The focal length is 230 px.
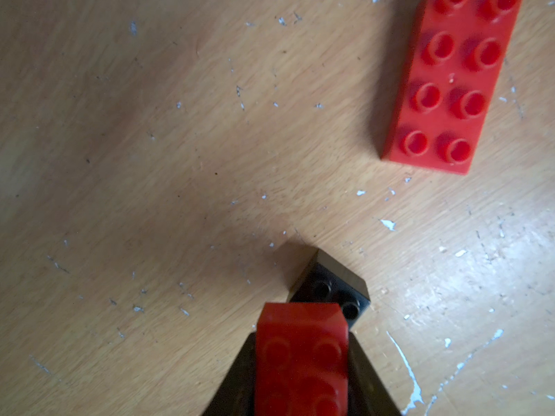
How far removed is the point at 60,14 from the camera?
134 mm

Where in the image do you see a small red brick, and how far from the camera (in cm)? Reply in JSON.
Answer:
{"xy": [301, 363], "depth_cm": 7.5}

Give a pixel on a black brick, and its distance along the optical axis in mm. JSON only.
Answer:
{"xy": [330, 288], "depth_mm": 107}

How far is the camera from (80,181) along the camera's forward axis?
15.1cm

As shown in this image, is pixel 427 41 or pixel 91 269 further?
pixel 91 269

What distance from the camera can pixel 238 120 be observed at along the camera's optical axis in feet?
0.407

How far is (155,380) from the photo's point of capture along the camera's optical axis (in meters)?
0.167

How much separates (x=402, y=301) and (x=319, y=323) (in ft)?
0.233

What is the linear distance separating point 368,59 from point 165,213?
13.2cm

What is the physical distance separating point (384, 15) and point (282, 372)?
0.467ft

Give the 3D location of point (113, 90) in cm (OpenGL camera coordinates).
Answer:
(-8.8, 6.0, -13.6)

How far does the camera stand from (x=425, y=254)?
0.116m

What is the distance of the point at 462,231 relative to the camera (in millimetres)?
110

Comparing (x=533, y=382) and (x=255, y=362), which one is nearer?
(x=255, y=362)

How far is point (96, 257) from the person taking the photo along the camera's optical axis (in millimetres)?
158

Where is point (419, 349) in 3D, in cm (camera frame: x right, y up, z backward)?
(8.0, -7.5, -12.5)

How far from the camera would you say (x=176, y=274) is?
14.9cm

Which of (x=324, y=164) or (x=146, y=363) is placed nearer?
(x=324, y=164)

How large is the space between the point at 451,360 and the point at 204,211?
160mm
